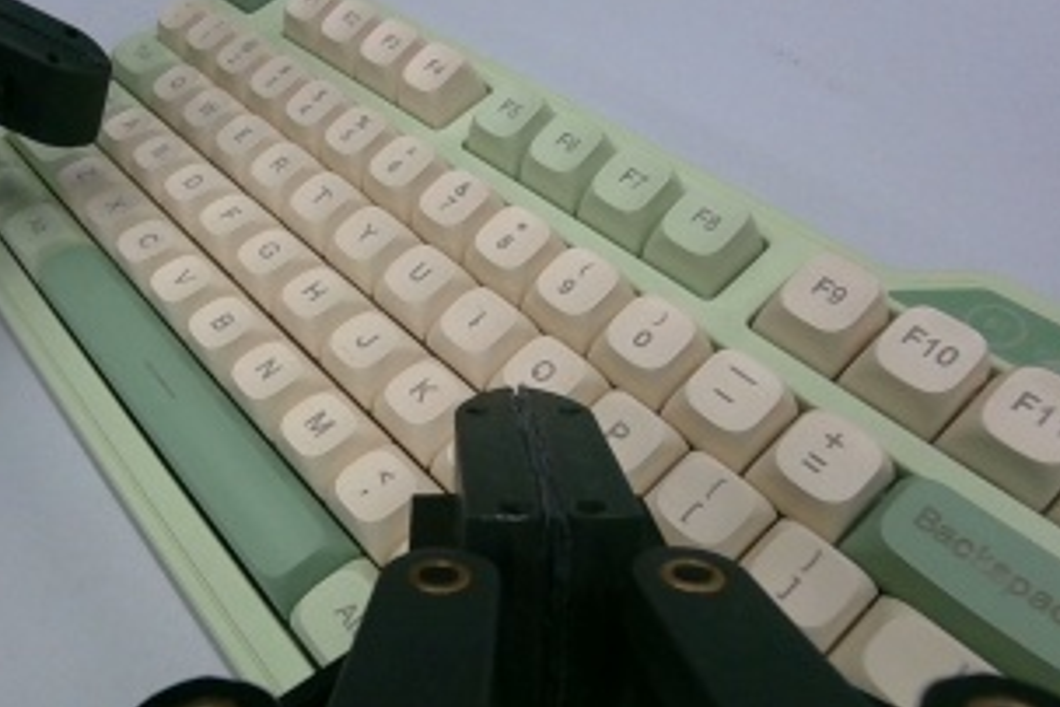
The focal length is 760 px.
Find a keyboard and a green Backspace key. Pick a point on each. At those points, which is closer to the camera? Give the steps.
Keyboard: pixel (446, 260), depth ≈ 16.5 cm
Green Backspace key: pixel (1002, 589), depth ≈ 10.9 cm
Depths: 10.9 < 16.5
Answer: green Backspace key
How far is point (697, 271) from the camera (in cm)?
15.1
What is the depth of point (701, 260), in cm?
15.0
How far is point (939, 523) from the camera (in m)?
0.115
